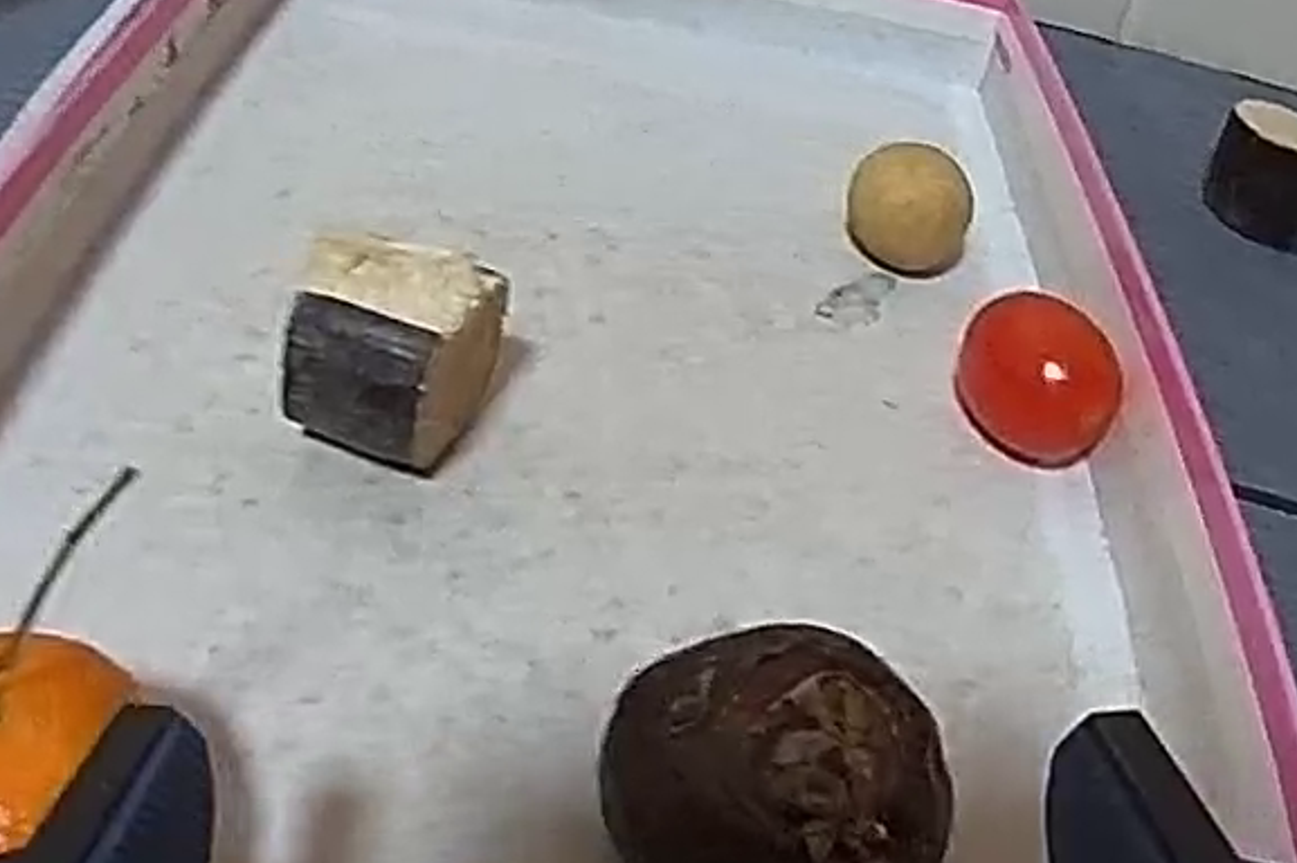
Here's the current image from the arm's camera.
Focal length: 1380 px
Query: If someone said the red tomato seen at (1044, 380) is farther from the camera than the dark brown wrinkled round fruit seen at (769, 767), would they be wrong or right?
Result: right
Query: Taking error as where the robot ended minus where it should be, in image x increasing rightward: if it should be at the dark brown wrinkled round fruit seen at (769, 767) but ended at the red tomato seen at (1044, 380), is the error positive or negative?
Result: positive
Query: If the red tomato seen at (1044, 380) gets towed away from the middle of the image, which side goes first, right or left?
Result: right
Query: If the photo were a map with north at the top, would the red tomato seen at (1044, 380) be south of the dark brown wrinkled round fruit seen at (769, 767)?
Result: no
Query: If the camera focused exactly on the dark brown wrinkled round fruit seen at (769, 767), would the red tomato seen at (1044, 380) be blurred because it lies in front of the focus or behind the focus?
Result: behind the focus
